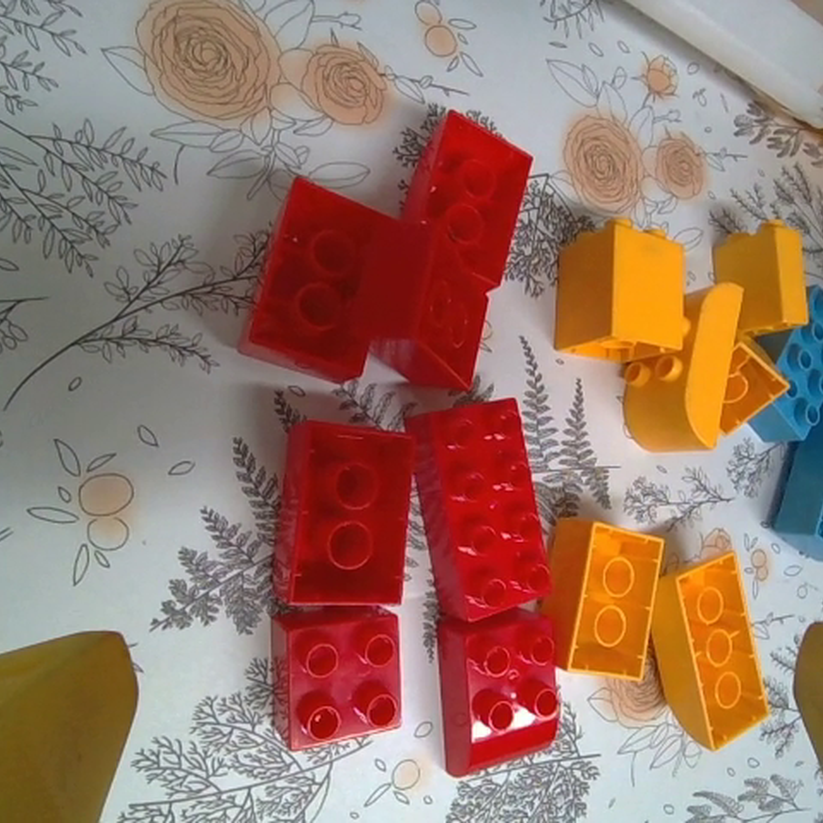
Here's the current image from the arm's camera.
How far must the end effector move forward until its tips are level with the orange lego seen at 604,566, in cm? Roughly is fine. 11 cm in the pointing direction.
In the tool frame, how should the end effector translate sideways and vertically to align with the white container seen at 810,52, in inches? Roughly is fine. It's 6 in to the right and 3 in up.
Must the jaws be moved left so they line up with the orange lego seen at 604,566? No
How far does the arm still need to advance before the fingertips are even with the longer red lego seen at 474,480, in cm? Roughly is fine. 10 cm forward.
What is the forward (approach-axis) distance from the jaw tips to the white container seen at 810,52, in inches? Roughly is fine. It's 9 in.
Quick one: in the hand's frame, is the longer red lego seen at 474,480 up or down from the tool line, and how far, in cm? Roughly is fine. Go 3 cm down.
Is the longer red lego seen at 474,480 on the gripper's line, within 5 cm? Yes
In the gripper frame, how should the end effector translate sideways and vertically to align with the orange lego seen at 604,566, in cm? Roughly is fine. In the end effector's frame, pointing the fingers straight at the orange lego seen at 604,566 calls for a shift of 5 cm to the right and 7 cm down.
